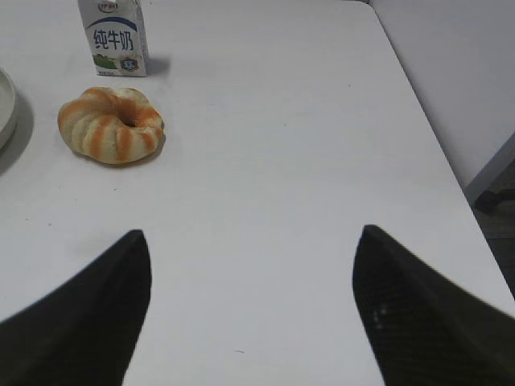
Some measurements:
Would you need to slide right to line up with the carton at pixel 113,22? nope
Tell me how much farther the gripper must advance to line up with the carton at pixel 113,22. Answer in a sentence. The fingertips would draw even with the carton at pixel 113,22 after a forward move of 41.2 cm.
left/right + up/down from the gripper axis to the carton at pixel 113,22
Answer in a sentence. It's 16.0 cm to the left and 4.7 cm up in the gripper's frame.
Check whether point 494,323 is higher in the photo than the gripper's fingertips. Nope.
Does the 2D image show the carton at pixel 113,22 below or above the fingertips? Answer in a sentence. In the 2D image, the carton at pixel 113,22 is above the fingertips.
